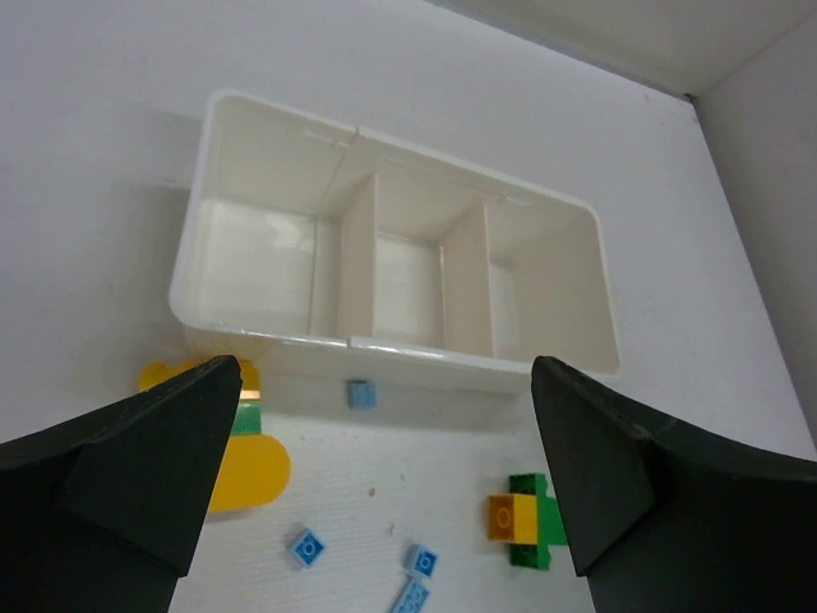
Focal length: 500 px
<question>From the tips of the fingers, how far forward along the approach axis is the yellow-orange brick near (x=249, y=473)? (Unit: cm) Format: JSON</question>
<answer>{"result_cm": 2.2}</answer>
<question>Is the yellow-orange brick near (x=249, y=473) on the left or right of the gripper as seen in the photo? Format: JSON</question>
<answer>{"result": "left"}</answer>
